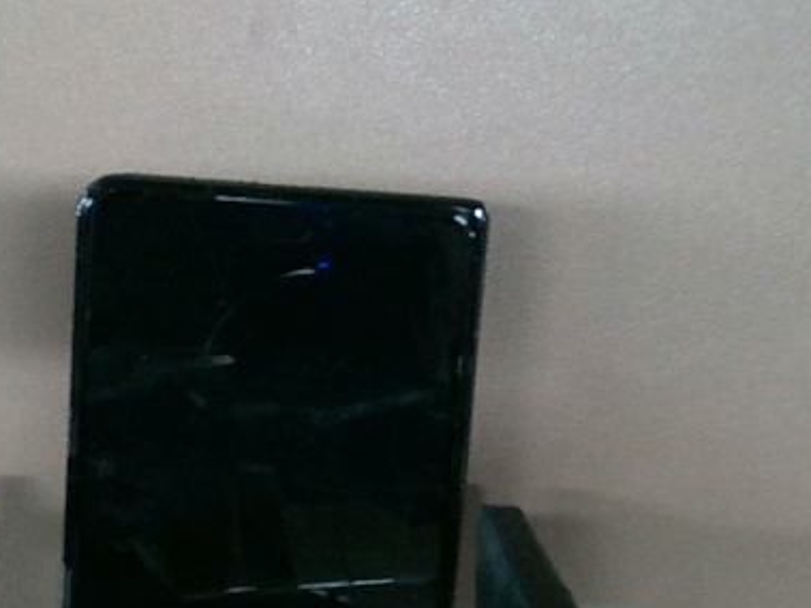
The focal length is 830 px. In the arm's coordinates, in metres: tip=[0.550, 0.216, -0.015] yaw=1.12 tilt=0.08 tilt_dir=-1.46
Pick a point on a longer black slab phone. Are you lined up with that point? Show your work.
Longer black slab phone: pixel (272, 352)
Where the gripper would land: (235, 524)
Error right in the image ~ 0.009 m
Error up in the image ~ 0.040 m
Image right, in the arm's axes = (cos(yaw), sin(yaw)) = (cos(1.12), sin(1.12)) = (0.436, 0.900)
Image up, in the arm's axes = (-sin(yaw), cos(yaw)) = (-0.900, 0.436)
Move = error right * image right + error up * image up = 0.009 * (0.436, 0.900) + 0.040 * (-0.900, 0.436) = (-0.032, 0.026) m
New position = tip + move = (0.550, 0.216) + (-0.032, 0.026) = (0.518, 0.242) m
Distance to move = sqrt((-0.032)**2 + 0.026**2) = 0.041 m
Lined up (within 0.02 m)? 0.041 >= 0.02, so no
